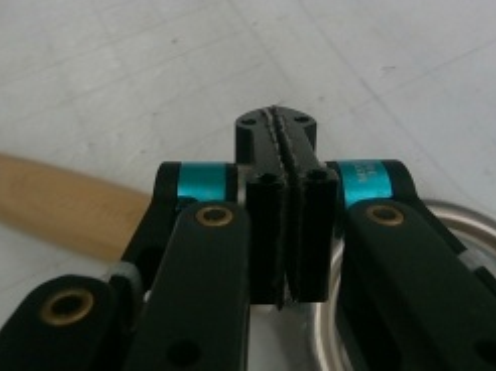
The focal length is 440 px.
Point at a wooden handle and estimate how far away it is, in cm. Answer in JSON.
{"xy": [63, 204], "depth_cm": 13.7}
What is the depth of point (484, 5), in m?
0.188
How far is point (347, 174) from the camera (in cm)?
8.0
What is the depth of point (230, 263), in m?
0.058
